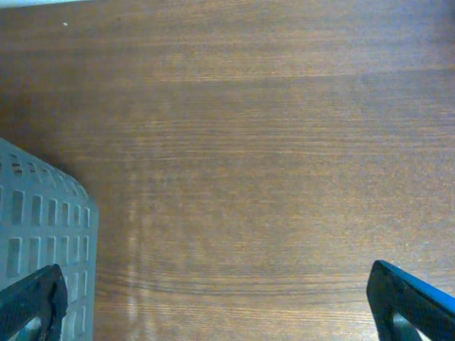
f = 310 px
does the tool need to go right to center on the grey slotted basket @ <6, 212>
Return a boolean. false
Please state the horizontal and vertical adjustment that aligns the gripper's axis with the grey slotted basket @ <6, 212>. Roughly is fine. left by 0.15 metres, down by 0.05 metres
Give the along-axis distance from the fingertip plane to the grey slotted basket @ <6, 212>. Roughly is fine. 0.11 metres
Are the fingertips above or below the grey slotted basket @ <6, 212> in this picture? below
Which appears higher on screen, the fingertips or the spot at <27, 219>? the spot at <27, 219>
